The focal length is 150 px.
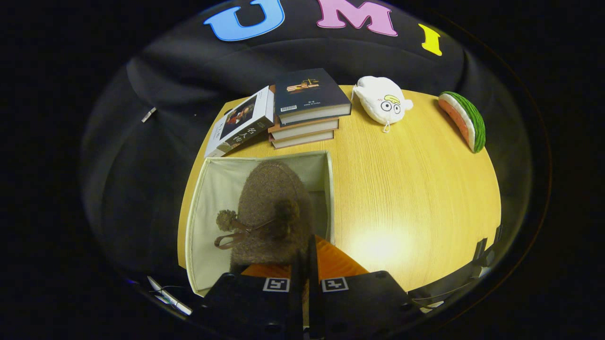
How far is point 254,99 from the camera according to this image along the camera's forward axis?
0.393 metres

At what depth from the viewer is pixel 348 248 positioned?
10.96 inches

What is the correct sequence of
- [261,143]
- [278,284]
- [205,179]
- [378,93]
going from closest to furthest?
[278,284] → [205,179] → [378,93] → [261,143]

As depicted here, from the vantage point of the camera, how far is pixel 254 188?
15.0 centimetres

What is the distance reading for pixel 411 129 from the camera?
38.3 cm

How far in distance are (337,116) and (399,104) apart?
0.200 meters

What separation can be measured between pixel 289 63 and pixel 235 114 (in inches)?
13.98

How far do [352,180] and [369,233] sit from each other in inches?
5.50

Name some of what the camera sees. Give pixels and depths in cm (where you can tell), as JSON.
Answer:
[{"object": "open pale fabric storage box", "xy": [208, 188], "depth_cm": 23.1}, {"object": "thin brown ribbon", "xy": [229, 242]}, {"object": "white plush toy", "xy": [380, 101], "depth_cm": 33.8}, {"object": "fuzzy brown shoe", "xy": [269, 198], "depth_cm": 14.3}, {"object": "watermelon-slice plush", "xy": [465, 120]}]

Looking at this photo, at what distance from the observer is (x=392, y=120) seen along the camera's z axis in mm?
359

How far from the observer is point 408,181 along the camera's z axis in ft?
1.047

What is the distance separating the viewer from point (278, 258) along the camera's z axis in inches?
3.91

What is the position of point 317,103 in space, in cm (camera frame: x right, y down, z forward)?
(2.1, -18.4, 30.5)

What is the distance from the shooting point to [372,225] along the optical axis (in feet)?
0.957

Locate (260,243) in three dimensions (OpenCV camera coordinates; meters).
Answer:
(-0.039, 0.063, 0.111)

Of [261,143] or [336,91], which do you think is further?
[261,143]

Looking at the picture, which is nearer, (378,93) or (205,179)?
(205,179)

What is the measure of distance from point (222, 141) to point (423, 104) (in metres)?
0.749
